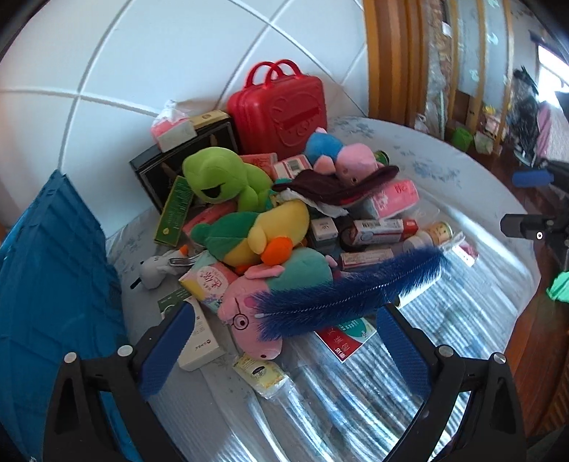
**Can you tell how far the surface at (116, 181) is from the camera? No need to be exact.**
About 51 cm

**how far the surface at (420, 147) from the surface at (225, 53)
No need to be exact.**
About 70 cm

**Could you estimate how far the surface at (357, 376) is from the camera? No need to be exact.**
About 26 cm

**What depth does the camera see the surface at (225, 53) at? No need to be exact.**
About 49 cm

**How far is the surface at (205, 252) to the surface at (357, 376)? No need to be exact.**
About 31 cm

